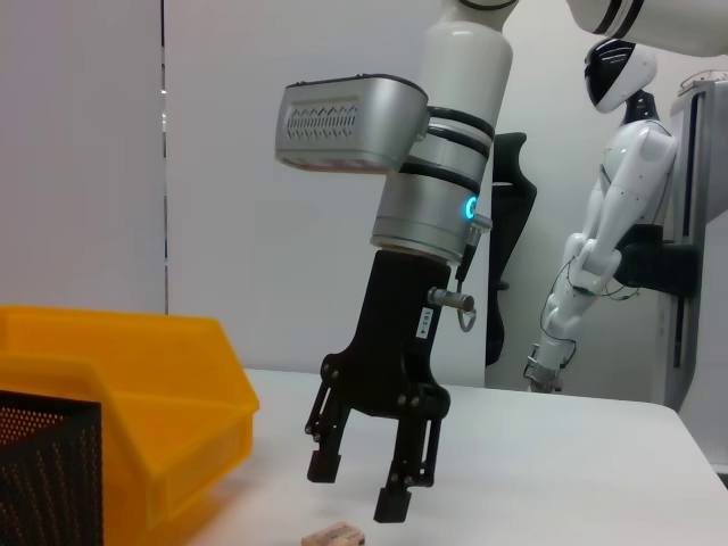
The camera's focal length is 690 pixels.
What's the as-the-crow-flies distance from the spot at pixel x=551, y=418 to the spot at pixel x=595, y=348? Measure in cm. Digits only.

169.0

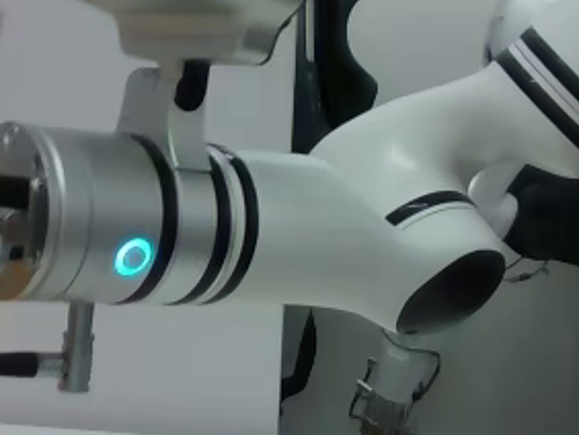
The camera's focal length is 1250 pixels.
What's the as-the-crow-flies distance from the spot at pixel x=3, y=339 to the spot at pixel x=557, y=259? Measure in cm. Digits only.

119.6

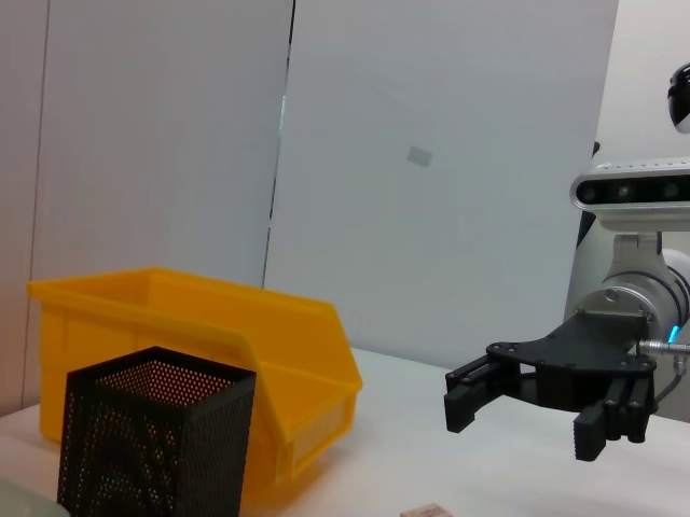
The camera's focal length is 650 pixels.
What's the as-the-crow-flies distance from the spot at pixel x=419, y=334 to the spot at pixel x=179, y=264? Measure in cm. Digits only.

31.9

